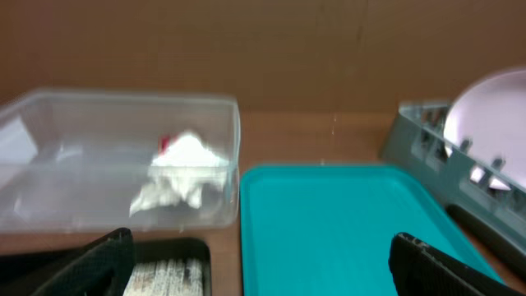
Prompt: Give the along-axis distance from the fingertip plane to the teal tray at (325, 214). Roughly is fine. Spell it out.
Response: Two hundred thirty-eight millimetres

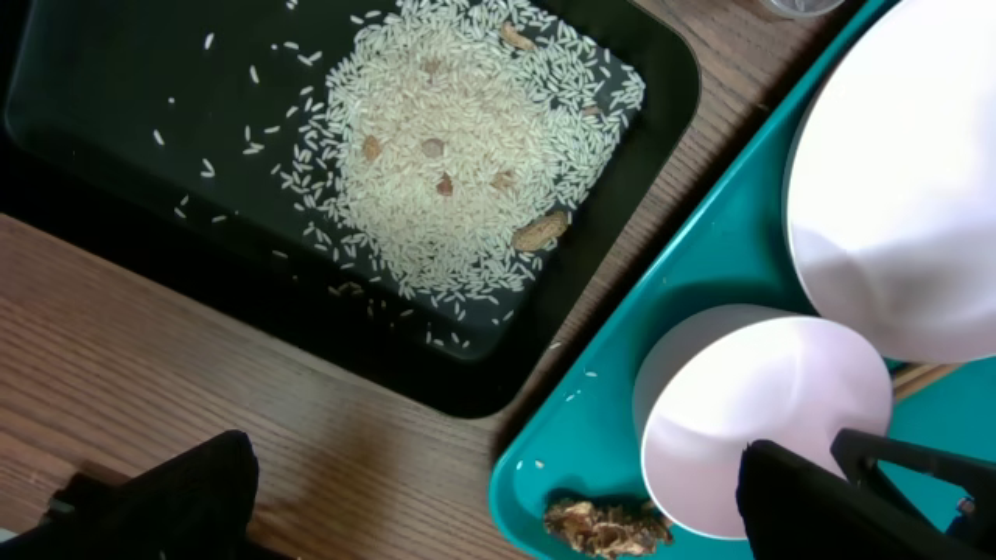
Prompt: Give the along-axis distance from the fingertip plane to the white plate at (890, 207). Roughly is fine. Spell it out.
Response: One hundred sixty-eight millimetres

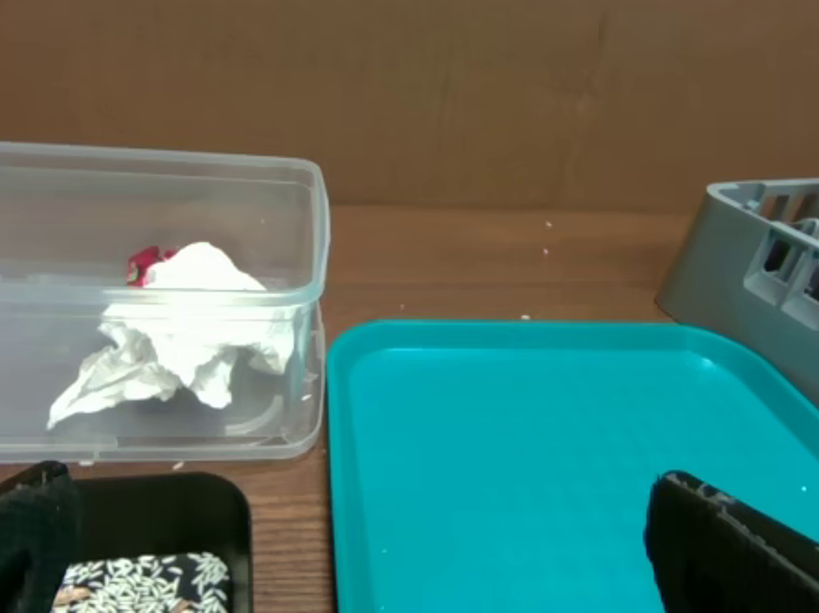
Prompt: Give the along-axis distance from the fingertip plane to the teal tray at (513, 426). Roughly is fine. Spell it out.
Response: Two hundred eight millimetres

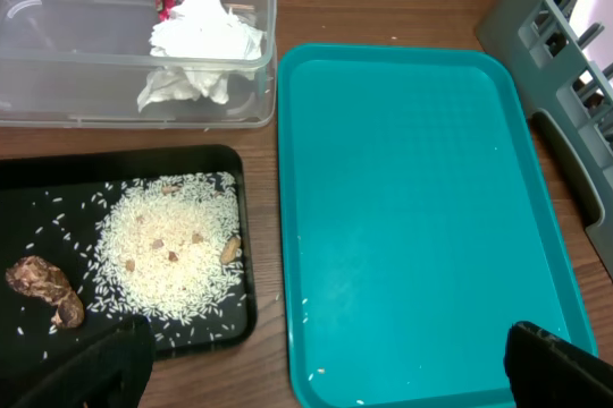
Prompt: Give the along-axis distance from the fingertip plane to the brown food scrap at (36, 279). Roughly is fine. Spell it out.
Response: One hundred sixty-nine millimetres

